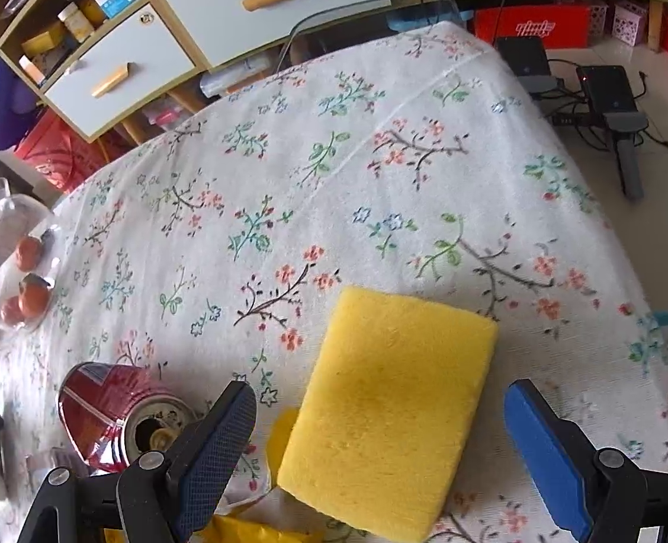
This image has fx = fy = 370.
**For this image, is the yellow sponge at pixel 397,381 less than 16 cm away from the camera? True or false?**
true

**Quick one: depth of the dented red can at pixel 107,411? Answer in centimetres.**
The camera sees the dented red can at pixel 107,411 at a depth of 16.1 cm.

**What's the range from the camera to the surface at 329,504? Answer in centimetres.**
The surface at 329,504 has a depth from the camera of 11.0 cm.

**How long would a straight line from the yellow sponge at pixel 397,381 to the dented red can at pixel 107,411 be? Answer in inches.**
Measured point to point, the yellow sponge at pixel 397,381 and the dented red can at pixel 107,411 are 6.2 in apart.

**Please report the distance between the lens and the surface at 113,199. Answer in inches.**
From the lens, the surface at 113,199 is about 11.4 in away.

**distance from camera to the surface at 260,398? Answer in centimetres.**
Seen from the camera, the surface at 260,398 lies at a depth of 16.6 cm.

